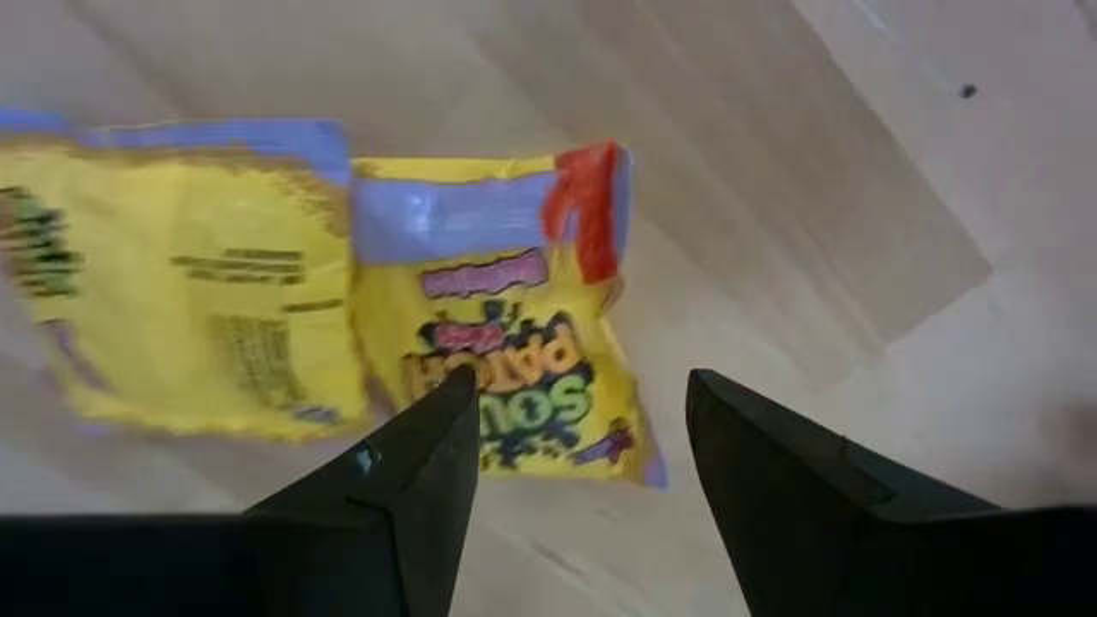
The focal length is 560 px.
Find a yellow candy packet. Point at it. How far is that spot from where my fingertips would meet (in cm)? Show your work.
Where the fingertips would meet: at (600, 401), depth: about 10.9 cm
Yellow candy packet: at (489, 237), depth: about 10.3 cm
Forward = object depth - fingertip depth = 10.3 - 10.9 = -0.6 cm
Right of the fingertips: about -2.1 cm
Down from the fingertips: about -3.1 cm
Distance = sqrt(forward^2 + right^2 + down^2) = sqrt((-0.6)^2 + (-2.1)^2 + (-3.1)^2) = 3.8 cm
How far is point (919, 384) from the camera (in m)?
0.128
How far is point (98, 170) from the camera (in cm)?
10.4
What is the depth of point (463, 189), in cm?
10.2
